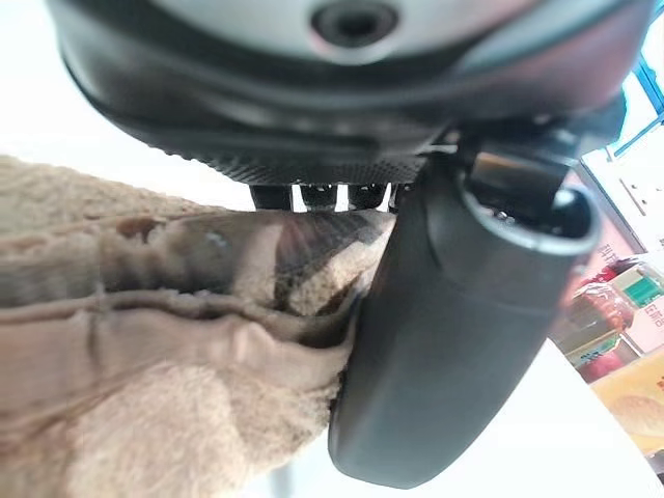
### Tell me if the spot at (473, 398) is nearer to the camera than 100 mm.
Yes

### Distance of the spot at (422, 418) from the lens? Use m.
About 0.079 m.

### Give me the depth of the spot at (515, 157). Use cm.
Close to 5.7 cm.

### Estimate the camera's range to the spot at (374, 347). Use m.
I'd say 0.078 m.

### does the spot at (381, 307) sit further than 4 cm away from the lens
Yes

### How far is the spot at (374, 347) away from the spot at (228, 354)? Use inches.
Straight line: 1.3 in.

